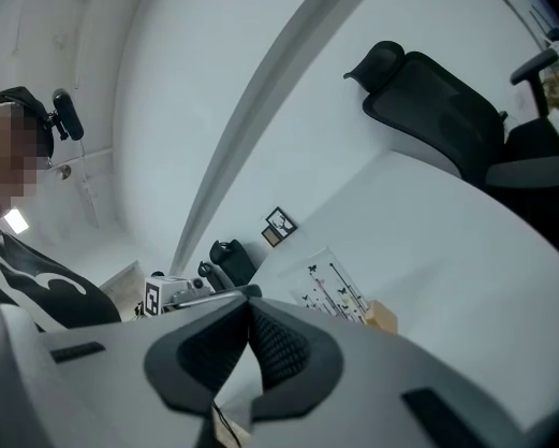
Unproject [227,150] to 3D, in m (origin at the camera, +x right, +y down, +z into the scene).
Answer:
(-0.346, -0.507, 1.023)

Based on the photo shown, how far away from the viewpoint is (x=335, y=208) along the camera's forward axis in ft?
2.437

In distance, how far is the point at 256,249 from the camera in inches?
54.92

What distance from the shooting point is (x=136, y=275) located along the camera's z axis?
3116mm

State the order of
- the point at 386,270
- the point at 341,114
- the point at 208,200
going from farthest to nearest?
the point at 208,200, the point at 341,114, the point at 386,270

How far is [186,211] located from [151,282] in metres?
1.264

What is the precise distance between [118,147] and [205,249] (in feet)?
5.606

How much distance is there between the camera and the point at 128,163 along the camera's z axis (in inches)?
52.90

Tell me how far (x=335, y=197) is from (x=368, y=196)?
37.3 cm

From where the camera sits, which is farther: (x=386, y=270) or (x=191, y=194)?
(x=191, y=194)

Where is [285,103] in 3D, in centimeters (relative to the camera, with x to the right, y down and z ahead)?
(5.3, -66.2, 78.1)

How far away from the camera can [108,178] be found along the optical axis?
5.318 feet

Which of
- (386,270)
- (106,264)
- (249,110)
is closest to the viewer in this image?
(386,270)

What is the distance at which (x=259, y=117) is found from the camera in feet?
2.836

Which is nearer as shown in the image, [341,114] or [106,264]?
[341,114]

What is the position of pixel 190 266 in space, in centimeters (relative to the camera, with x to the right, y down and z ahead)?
(-127.6, 63.6, 209.8)

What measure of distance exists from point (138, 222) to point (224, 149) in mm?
1966

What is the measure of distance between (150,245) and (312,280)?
273.5 centimetres

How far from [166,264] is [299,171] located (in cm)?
231.2

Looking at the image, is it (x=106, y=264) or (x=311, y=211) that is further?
(x=106, y=264)

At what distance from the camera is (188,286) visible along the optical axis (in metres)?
0.239

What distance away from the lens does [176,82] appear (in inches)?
29.14

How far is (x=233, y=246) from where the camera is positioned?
50.42 inches
